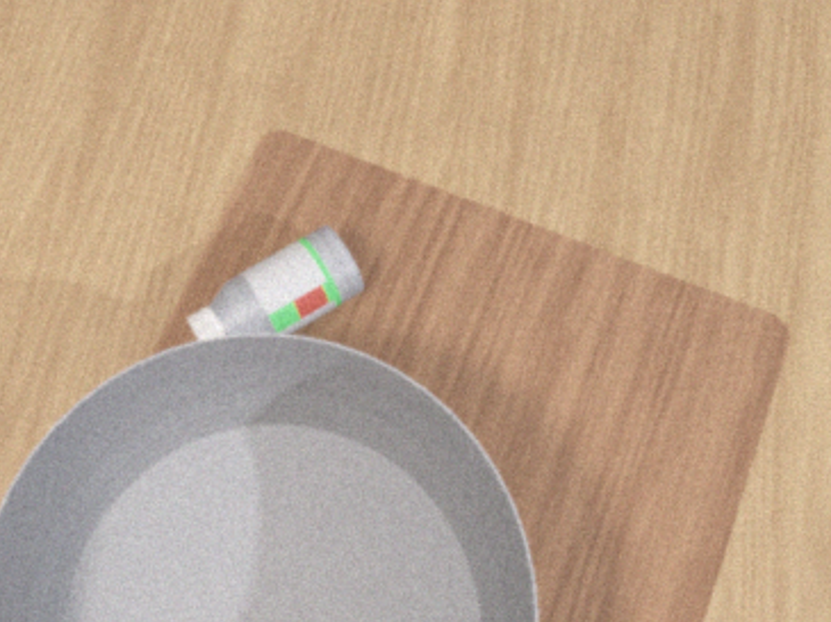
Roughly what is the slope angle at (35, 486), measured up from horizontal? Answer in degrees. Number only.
88
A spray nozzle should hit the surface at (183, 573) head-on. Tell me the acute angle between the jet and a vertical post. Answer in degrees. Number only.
0
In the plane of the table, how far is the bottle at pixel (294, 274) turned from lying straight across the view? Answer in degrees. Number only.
33
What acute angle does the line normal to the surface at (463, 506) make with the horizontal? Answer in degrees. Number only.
13
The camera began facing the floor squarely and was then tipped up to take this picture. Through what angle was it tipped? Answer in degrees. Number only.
20
